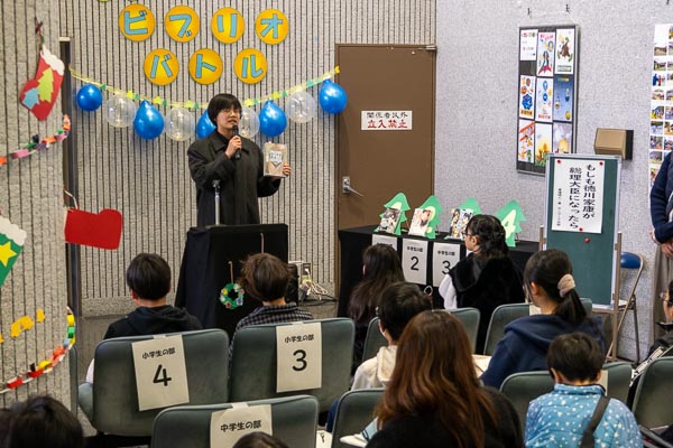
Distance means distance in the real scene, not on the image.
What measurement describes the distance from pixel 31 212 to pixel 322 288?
6433mm

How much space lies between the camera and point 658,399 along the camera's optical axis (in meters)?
4.18

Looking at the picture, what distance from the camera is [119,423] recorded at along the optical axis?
4.38 meters

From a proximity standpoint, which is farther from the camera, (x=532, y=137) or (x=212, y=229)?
(x=532, y=137)

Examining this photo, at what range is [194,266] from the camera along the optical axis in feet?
21.0

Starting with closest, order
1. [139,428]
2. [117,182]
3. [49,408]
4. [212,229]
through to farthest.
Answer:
[49,408] < [139,428] < [212,229] < [117,182]

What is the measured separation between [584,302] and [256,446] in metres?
3.26

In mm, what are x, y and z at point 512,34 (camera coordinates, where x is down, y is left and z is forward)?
(-1561, -1441, 8695)

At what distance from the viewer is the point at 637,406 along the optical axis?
417 centimetres

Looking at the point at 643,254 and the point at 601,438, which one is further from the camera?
the point at 643,254

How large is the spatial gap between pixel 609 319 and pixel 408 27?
351 centimetres

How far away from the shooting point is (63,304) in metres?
3.46

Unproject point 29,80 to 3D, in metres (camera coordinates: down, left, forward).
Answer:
(-0.43, 0.91, 3.15)

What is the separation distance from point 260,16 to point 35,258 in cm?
611

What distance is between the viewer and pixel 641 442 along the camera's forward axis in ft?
11.4

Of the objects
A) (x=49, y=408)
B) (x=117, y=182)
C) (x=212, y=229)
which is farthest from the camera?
(x=117, y=182)

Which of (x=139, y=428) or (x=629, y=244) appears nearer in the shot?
(x=139, y=428)

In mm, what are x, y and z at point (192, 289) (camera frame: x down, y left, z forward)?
(398, 875, 6430)

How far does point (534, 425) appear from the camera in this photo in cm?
349

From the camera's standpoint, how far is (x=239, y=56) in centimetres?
902

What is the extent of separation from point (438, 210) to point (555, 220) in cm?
110

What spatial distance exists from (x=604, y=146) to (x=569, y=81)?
28.7 inches

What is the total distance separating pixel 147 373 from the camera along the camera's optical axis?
4324mm
